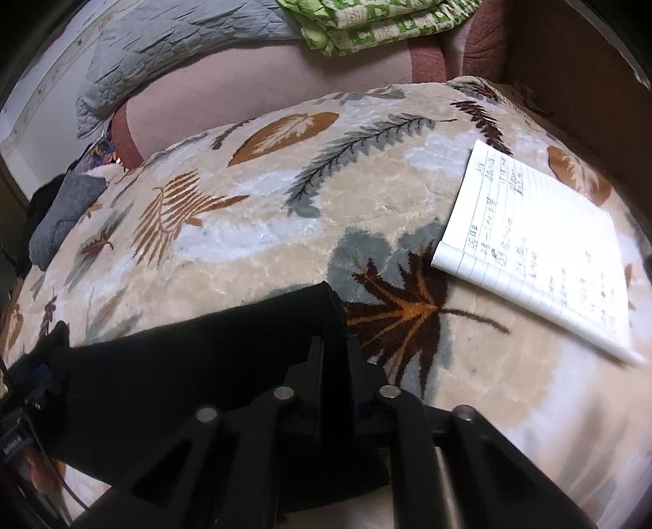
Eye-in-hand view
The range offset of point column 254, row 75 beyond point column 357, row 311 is 19.8 cm.
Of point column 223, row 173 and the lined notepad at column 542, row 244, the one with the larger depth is point column 223, row 173.
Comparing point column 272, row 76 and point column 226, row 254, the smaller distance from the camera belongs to point column 226, row 254.
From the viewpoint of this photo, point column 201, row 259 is 17.2 cm away.
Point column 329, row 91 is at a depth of 38.4 cm.
